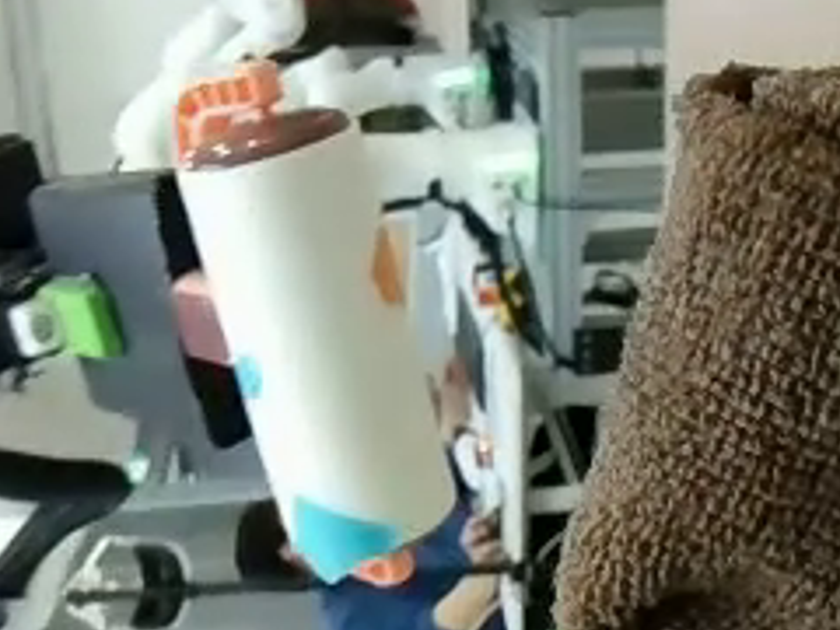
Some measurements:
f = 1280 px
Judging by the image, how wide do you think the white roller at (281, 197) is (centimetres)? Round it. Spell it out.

four centimetres

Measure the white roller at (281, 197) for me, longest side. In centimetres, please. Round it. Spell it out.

eleven centimetres

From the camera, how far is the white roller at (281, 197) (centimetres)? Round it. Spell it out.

twenty-eight centimetres

